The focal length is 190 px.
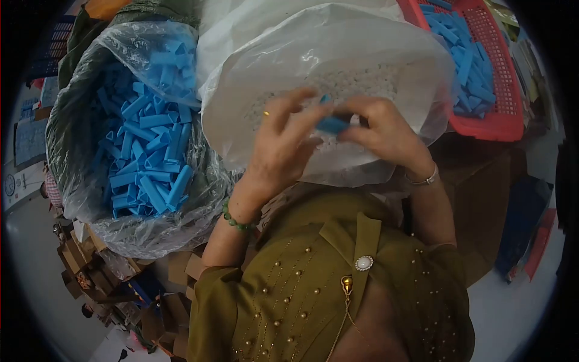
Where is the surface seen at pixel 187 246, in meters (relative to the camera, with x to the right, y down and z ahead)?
(-0.273, 0.162, 0.433)

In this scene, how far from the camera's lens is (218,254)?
272 millimetres

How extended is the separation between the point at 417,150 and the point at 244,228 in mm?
246

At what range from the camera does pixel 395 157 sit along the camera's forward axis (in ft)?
0.596

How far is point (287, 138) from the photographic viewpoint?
0.177 m

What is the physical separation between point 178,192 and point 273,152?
0.824 ft

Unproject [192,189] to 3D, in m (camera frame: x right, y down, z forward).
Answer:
(-0.204, 0.006, 0.363)

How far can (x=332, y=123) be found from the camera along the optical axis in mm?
229

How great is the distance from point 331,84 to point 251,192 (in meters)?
0.225

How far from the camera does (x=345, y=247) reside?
20.1cm

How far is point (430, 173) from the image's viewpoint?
0.577ft

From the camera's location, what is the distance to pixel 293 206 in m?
0.358

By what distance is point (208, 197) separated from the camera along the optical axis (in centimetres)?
37.7

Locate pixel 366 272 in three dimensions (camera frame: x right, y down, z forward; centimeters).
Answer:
(8.0, 8.8, 16.4)

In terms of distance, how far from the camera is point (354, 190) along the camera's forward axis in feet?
1.158
